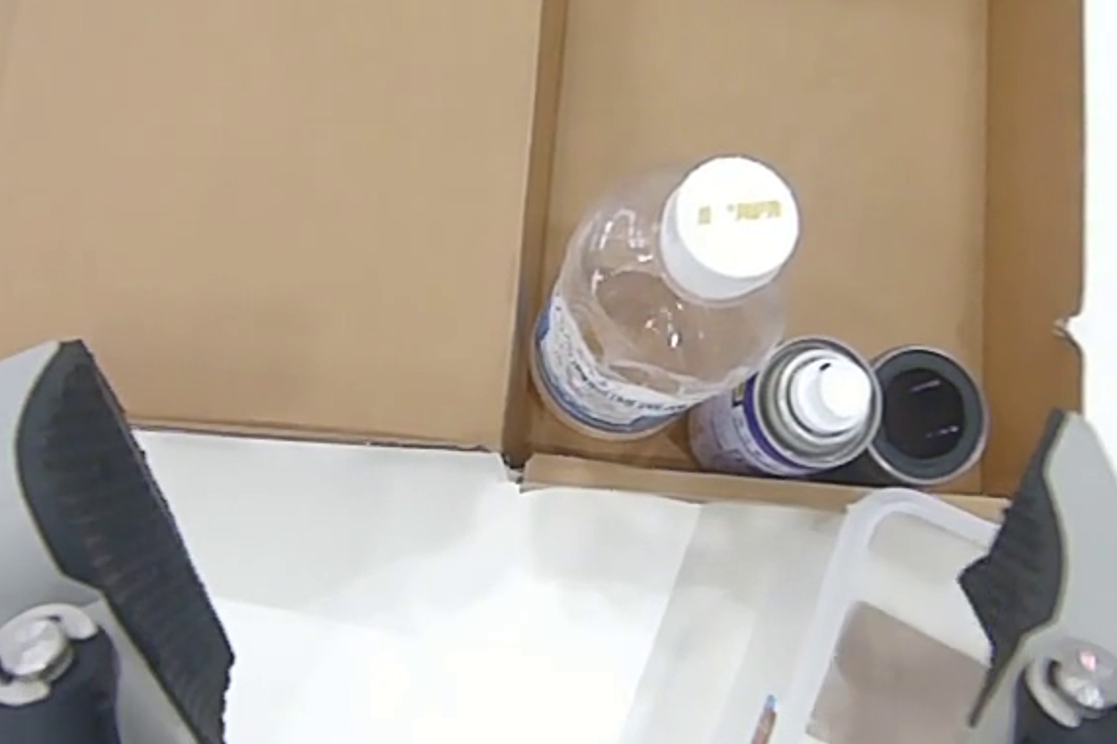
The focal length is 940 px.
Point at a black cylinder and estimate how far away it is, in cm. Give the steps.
Position in the image: (922, 420)
Edge pixels: (910, 485), (941, 352)
Size in the image = √((941 − 910)² + (485 − 352)²) = 137 px
Actual size ≈ 5.0 cm
Distance = focal length × actual size / size in the image = 940 × 5.0 / 137 = 34.3 cm
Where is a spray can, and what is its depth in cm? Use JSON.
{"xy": [795, 413], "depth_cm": 29.5}
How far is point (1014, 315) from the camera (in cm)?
40.7
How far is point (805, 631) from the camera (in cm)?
37.1
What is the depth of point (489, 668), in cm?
37.1
